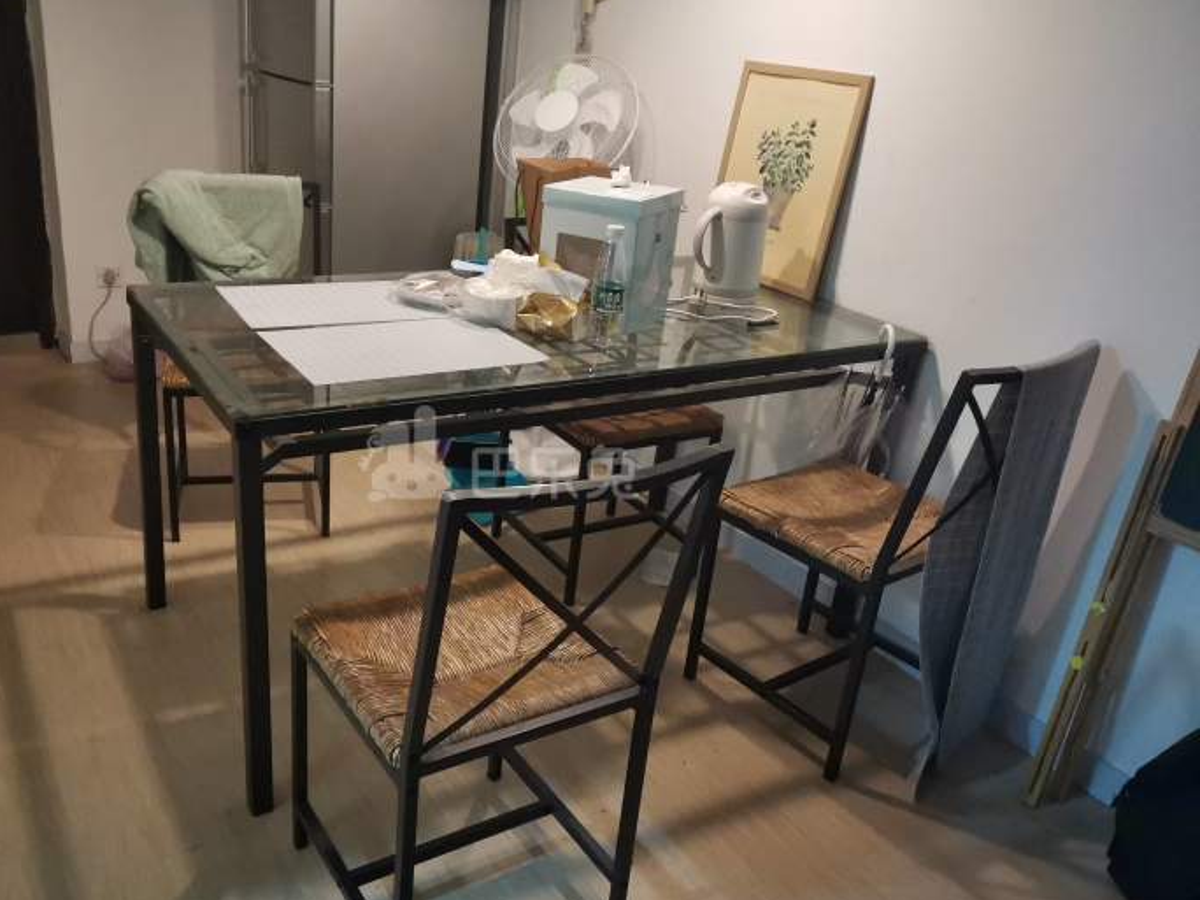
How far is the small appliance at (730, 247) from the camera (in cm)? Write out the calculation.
Opposite edges: (736, 182), (721, 297)
Physical size ≈ 26.5 cm
Apparent size = √((736 − 721)² + (297 − 182)²) = 116 px
Focal length ≈ 1050 px
Depth = focal length × physical size / apparent size = 1050 × 26.5 / 116 = 239.9 cm
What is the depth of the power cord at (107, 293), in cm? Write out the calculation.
Opposite edges: (112, 267), (94, 360)
Physical size ≈ 34.0 cm
Apparent size = √((112 − 94)² + (360 − 267)²) = 95 px
Depth = focal length × physical size / apparent size = 1050 × 34.0 / 95 = 375.8 cm
